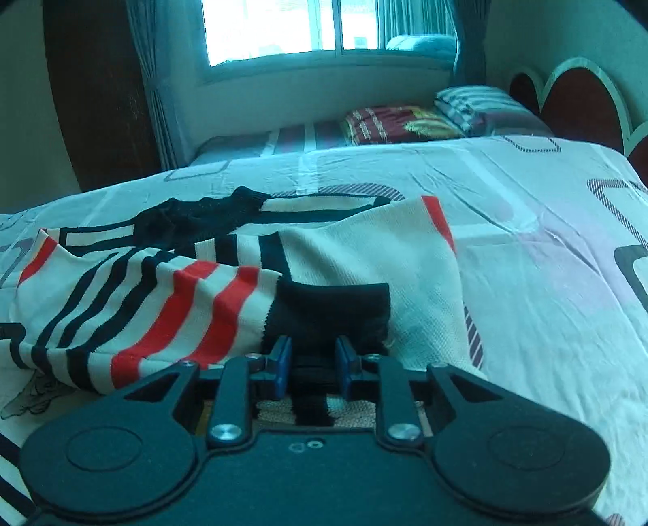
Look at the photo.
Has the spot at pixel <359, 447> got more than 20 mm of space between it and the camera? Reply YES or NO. YES.
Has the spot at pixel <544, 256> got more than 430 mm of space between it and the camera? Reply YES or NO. NO.
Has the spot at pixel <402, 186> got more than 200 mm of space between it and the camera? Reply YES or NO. YES.
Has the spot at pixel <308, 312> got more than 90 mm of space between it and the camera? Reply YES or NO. YES.
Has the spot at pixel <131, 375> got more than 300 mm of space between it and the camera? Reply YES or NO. NO.
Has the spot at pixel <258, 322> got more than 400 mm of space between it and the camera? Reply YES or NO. NO.
